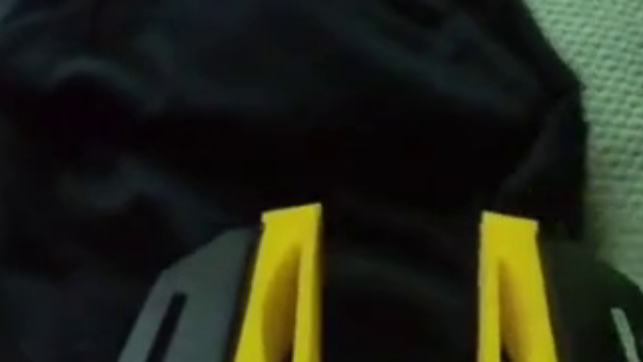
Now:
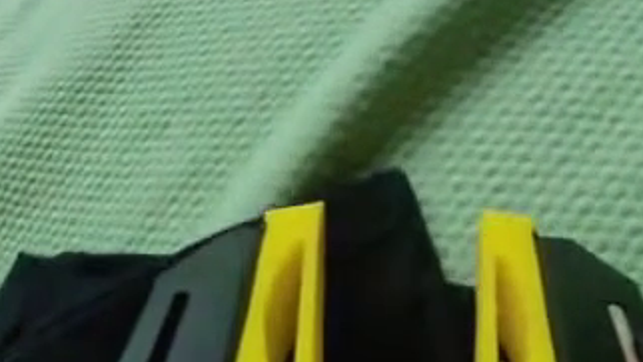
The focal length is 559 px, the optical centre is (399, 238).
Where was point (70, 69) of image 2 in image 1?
out of view
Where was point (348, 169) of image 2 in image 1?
out of view
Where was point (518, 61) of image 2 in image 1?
out of view
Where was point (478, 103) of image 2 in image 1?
out of view
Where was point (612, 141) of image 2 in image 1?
out of view
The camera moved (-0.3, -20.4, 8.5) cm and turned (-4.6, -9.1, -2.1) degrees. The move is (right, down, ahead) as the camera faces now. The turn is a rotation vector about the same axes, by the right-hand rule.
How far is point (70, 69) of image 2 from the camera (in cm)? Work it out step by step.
In image 1: out of view, so can't triangulate
Depth by eye ≈ 28.4 cm
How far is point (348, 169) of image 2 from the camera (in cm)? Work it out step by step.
In image 1: out of view, so can't triangulate
Depth by eye ≈ 21.6 cm
